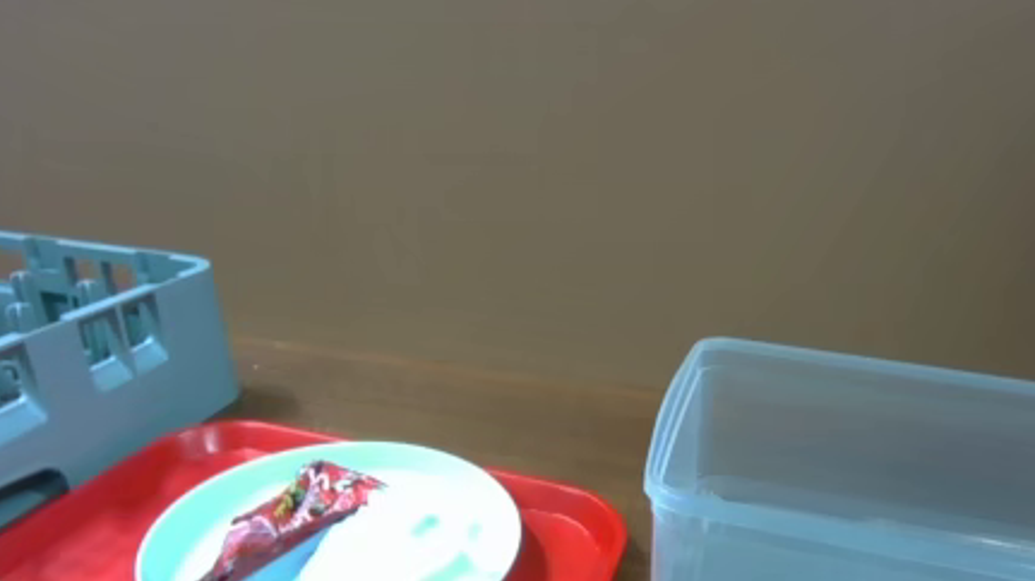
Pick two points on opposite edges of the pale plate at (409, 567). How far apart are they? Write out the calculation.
Real size ~ 17.9 cm
Edge pixels: (140, 553), (515, 553)
Apparent size = 515 - 140 = 375 px
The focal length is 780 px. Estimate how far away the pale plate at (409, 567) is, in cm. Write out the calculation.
Depth = focal length * real size / apparent size = 780 * 17.9 / 375 = 37.2 cm
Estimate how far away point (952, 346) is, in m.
0.576
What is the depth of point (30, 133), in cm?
65.9
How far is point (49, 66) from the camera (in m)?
0.630
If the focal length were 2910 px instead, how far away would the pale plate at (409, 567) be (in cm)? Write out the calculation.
Depth = focal length * real size / apparent size = 2910 * 17.9 / 375 = 138.9 cm
